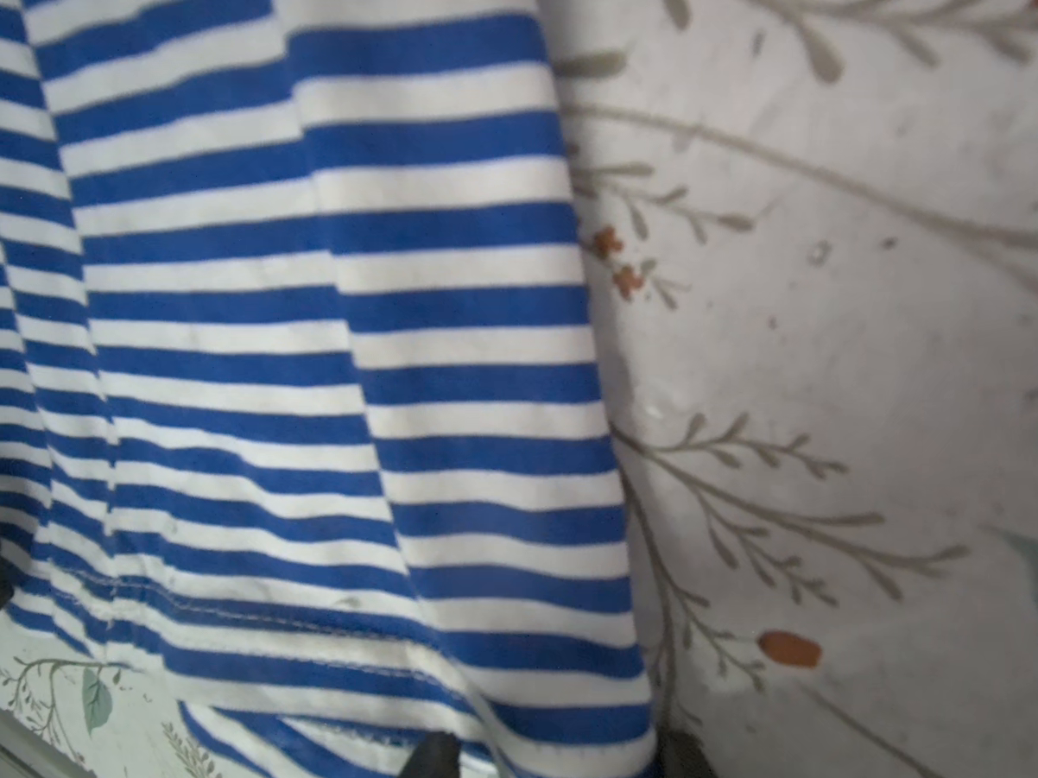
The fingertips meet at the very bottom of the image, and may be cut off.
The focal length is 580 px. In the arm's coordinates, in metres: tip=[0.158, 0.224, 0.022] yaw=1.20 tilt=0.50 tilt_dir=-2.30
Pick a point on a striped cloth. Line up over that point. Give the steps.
Striped cloth: at (220, 150)
Where the gripper would land: (551, 767)
Offset right in the image: about -0.052 m
Offset up in the image: about 0.088 m
Image right, in the arm's axes = (cos(yaw), sin(yaw)) = (cos(1.20), sin(1.20)) = (0.362, 0.932)
Image up, in the arm's axes = (-sin(yaw), cos(yaw)) = (-0.932, 0.362)
Move = offset right * image right + offset up * image up = -0.052 * (0.362, 0.932) + 0.088 * (-0.932, 0.362) = (-0.101, -0.017) m
Goal = tip + move = (0.158, 0.224) + (-0.101, -0.017) = (0.057, 0.207) m
Distance to move = sqrt((-0.101)^2 + (-0.017)^2) = 0.102 m
Lined up already (within 0.02 m)? 0.102 >= 0.02, so no
